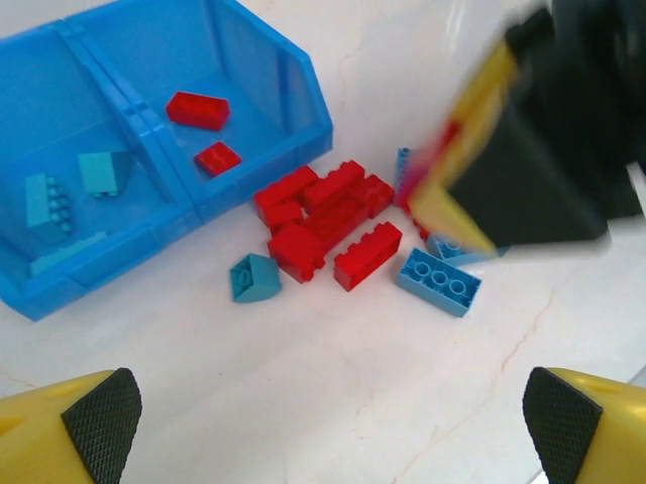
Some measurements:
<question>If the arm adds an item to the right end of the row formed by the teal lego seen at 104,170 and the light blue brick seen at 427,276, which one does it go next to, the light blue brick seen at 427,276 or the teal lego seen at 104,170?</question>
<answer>The light blue brick.</answer>
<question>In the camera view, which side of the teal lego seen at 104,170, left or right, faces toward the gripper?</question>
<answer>Right.</answer>
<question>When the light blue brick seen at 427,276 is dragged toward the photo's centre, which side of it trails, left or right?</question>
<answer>Right.</answer>
